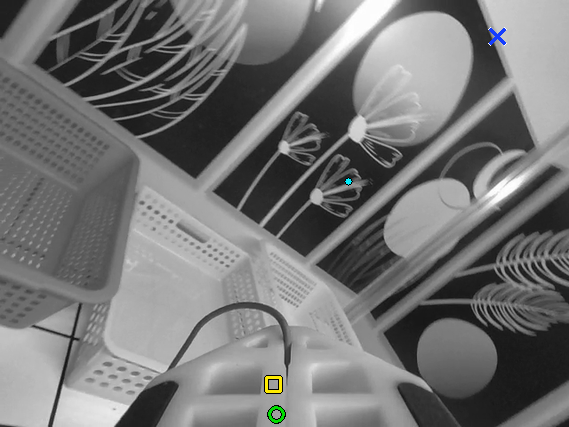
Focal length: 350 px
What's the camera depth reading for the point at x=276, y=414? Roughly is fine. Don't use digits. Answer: Six centimetres.
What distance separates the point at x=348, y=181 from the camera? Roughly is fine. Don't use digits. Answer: Eighty centimetres.
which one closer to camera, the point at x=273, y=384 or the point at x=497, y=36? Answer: The point at x=273, y=384.
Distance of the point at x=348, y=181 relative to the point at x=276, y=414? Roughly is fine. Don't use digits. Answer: Seventy-six centimetres.
